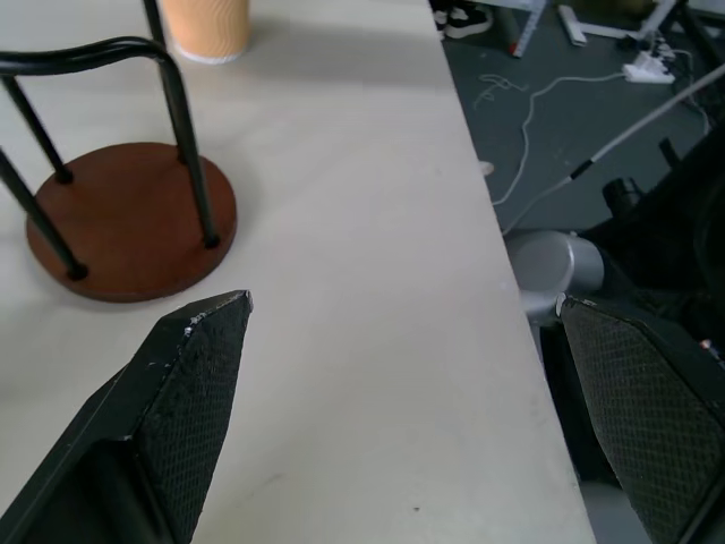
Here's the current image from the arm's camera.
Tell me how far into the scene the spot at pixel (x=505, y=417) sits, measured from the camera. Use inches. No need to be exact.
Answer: 9 inches
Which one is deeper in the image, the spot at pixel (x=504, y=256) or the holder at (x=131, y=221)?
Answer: The spot at pixel (x=504, y=256)
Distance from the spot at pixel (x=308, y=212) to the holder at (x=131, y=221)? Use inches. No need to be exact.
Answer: 4 inches
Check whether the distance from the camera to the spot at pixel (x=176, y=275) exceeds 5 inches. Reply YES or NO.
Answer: YES
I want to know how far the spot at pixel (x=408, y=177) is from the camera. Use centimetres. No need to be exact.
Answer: 30 centimetres
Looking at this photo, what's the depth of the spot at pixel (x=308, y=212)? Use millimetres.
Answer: 268 millimetres
